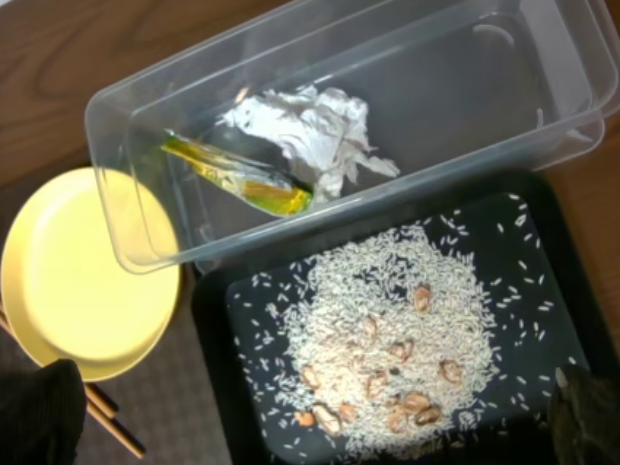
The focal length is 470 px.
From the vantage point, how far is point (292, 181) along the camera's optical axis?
1.163 ft

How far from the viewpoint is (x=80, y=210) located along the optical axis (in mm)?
434

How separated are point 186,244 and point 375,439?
21.4cm

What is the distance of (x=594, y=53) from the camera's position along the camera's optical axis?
26.5cm

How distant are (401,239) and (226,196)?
0.148 metres

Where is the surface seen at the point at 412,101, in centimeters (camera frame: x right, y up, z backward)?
(8.0, 10.3, -36.9)

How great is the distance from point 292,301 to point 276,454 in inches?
4.82

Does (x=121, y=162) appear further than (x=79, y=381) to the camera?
Yes

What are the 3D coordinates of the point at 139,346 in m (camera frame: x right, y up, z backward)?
(-0.148, -0.099, -0.410)

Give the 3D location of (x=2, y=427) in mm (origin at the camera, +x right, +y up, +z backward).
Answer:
(-46, -29, -70)

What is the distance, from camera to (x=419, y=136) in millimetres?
366

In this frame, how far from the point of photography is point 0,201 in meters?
0.463

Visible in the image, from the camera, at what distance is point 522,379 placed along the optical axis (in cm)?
33.2

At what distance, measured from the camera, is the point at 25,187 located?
0.457m

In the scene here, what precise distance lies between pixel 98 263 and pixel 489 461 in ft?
1.178

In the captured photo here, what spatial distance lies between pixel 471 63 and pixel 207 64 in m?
0.197

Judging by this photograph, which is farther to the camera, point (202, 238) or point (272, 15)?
point (202, 238)

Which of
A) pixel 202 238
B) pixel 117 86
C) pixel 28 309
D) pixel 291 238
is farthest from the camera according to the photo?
pixel 28 309

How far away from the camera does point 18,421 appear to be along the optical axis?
0.073 m

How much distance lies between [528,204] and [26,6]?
514mm

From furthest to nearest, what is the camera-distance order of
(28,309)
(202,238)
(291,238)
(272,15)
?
(28,309)
(202,238)
(291,238)
(272,15)

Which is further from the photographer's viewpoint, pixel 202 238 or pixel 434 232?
pixel 202 238

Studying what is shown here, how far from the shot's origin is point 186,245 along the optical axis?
1.286ft
